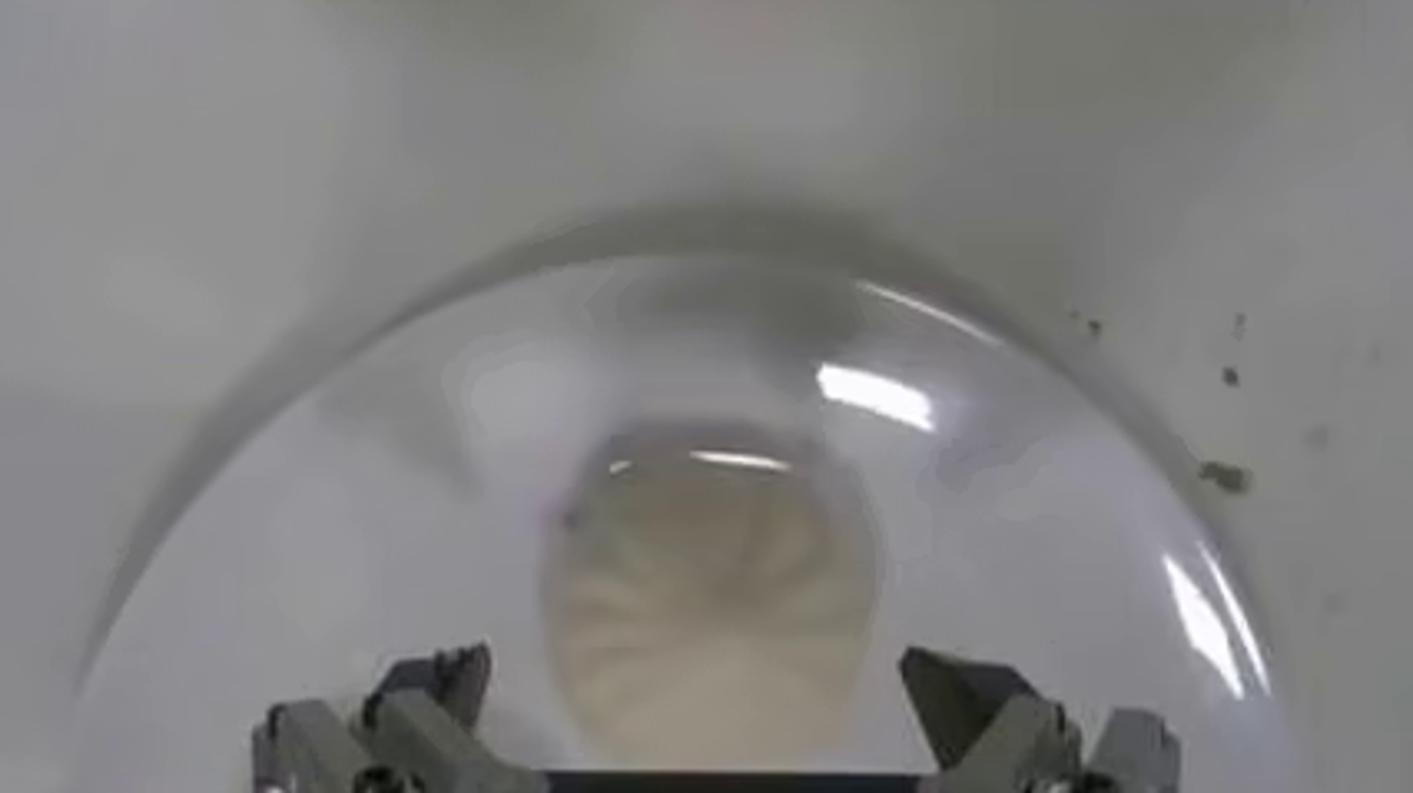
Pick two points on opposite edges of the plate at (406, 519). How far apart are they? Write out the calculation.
True span ≈ 30.7 cm
Opposite edges: (106, 638), (1254, 634)
Span in pixels = √((1254 − 106)² + (638 − 634)²) = 1148 px
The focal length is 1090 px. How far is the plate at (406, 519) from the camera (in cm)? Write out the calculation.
Distance = focal length × true span / span in pixels = 1090 × 30.7 / 1148 = 29.1 cm
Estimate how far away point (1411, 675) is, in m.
0.32
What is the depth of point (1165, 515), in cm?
30.7
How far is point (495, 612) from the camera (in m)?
0.28
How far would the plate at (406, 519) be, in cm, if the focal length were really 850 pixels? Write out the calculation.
Distance = focal length × true span / span in pixels = 850 × 30.7 / 1148 = 22.7 cm
